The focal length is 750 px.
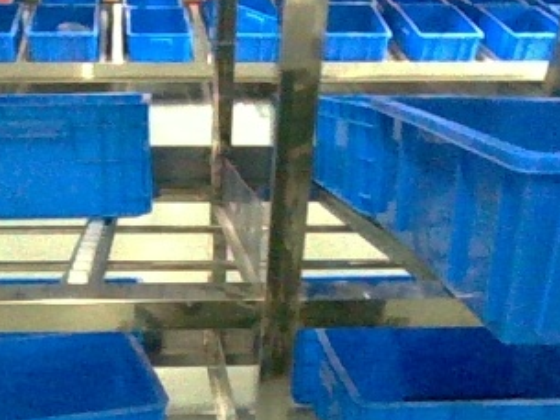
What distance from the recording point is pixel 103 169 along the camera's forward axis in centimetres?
100.6

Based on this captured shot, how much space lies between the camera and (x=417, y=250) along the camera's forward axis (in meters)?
0.910

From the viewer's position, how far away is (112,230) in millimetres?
1064

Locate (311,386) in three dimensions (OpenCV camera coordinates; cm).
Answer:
(5.5, 31.4, 131.1)

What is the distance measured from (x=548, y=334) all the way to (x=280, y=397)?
1.013ft

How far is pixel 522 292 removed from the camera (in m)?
0.660

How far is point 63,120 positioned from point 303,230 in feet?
1.328

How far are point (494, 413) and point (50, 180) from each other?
709 millimetres

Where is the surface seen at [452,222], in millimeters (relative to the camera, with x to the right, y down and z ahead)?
(174, 15, 784)

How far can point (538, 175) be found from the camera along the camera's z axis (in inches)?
24.57

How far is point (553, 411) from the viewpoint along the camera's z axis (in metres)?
1.098

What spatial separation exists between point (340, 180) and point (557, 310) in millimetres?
649

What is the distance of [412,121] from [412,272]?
0.181 metres

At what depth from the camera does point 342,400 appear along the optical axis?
3.678 feet

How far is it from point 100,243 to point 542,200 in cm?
58.5

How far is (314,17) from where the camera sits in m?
0.695

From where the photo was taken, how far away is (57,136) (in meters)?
0.985

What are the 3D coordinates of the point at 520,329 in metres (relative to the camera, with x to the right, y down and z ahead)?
(0.211, 0.107, 0.673)
